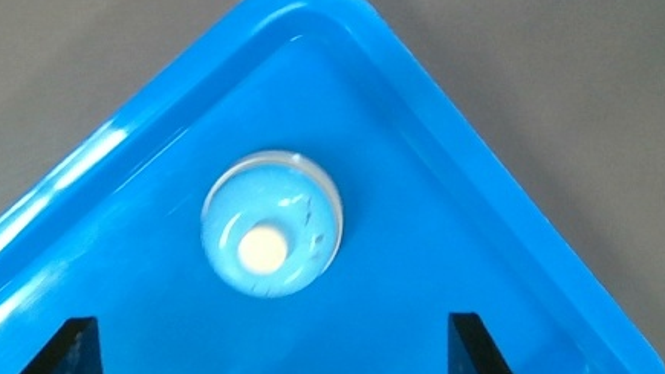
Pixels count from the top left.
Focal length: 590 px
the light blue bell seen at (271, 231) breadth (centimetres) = 6.0
